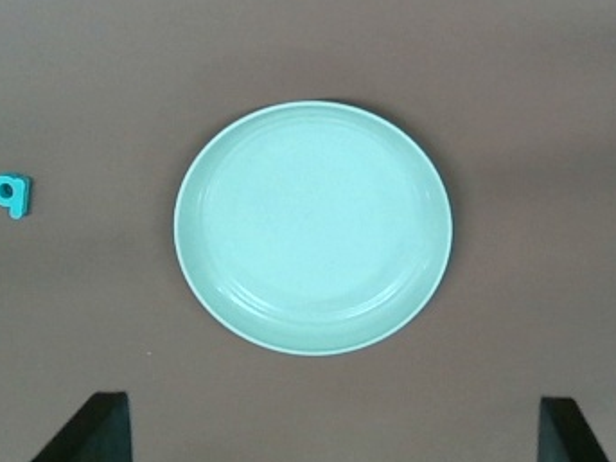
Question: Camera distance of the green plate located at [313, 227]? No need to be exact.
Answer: 0.53 m

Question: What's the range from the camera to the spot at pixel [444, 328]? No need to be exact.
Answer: 0.56 m

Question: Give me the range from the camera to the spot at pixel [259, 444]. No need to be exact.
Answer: 0.61 m

